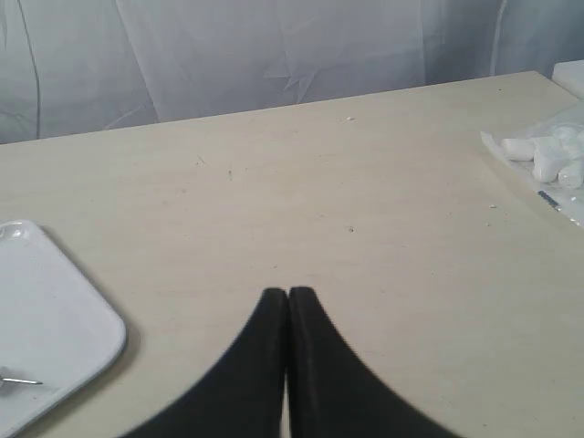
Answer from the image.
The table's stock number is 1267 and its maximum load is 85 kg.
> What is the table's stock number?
1267
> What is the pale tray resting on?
the wooden table
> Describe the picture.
A dark gripper points over a light wooden table with a pale tray on the left and a clear plastic bag of white items on the right.
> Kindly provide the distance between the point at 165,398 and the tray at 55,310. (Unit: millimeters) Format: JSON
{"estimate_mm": 140}
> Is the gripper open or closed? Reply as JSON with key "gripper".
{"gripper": "closed"}
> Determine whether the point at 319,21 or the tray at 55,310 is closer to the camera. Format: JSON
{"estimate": "tray at 55,310"}
